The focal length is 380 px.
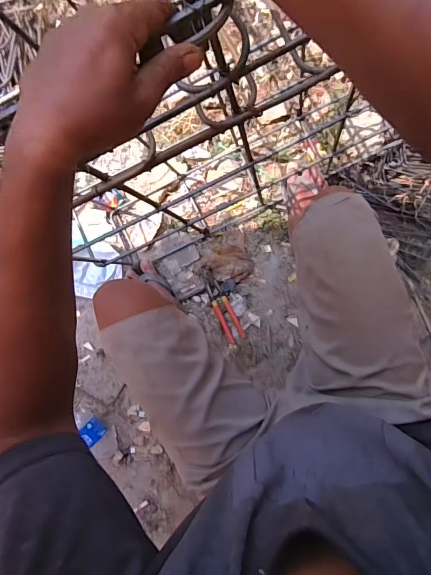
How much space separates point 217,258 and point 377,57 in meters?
0.80

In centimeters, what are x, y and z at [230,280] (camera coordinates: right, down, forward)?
(4.0, -1.8, 101.8)

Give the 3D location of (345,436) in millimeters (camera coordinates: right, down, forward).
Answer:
(137, 156, 401)

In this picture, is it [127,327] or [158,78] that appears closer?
[158,78]

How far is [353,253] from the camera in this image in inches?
20.79

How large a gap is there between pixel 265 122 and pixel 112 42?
89.0cm

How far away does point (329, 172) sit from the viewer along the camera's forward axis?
99.1cm

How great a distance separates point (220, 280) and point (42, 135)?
2.597 feet

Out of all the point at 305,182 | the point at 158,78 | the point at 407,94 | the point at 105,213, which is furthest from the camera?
the point at 105,213

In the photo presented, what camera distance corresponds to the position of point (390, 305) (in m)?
0.54

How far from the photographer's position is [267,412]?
1.973 feet

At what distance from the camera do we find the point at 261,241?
3.403ft

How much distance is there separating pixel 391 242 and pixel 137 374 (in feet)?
2.48

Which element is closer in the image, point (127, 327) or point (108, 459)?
point (127, 327)

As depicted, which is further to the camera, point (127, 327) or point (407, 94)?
point (127, 327)

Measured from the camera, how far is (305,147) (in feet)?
3.39

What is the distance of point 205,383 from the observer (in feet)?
1.82

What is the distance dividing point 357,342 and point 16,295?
444 millimetres

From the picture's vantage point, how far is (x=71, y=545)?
259mm

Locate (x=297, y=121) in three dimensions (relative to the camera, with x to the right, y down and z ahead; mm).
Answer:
(221, -448, 1031)

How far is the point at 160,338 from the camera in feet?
1.75

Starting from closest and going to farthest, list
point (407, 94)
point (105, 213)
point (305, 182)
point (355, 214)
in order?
point (407, 94), point (355, 214), point (305, 182), point (105, 213)

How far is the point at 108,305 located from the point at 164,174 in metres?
0.58
